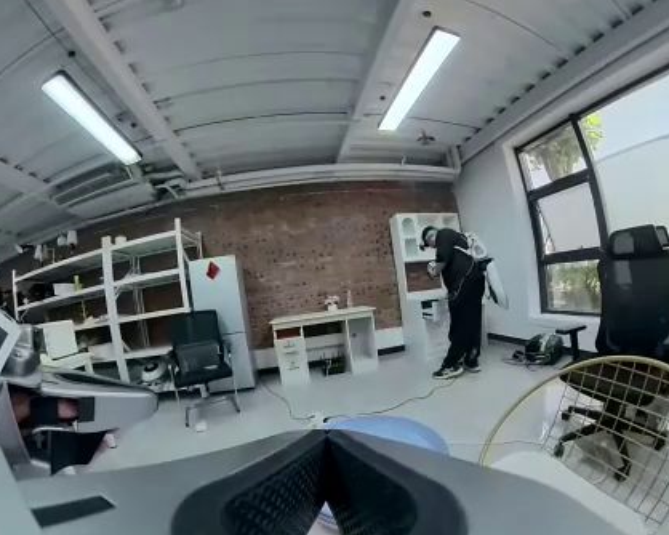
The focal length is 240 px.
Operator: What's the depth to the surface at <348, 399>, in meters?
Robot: Around 1.856 m.
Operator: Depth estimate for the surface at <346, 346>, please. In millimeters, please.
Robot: Around 2706 mm.
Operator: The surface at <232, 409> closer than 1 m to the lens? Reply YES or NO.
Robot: NO.
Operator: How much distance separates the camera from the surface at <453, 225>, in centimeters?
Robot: Around 326.2 cm.
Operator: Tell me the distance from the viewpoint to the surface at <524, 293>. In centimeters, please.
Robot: Around 253.5 cm.
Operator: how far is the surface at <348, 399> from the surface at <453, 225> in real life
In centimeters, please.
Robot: Around 271.7 cm.
